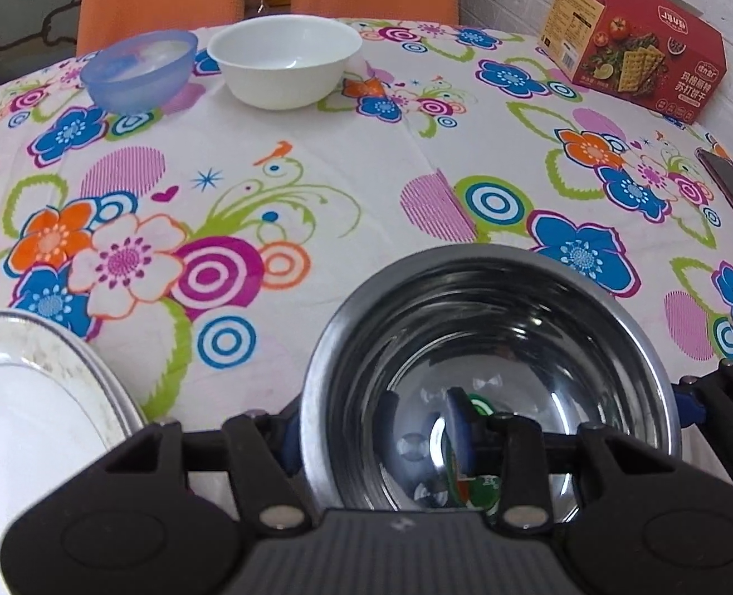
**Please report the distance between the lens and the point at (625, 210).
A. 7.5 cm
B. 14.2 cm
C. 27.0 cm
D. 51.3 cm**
C

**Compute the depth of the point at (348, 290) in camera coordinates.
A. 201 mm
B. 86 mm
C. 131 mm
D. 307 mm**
A

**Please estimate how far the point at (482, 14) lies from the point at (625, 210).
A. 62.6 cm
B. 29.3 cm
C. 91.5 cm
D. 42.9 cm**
C

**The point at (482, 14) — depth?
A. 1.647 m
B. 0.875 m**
B

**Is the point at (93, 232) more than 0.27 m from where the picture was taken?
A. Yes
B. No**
B

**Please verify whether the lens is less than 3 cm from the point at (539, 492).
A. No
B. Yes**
A

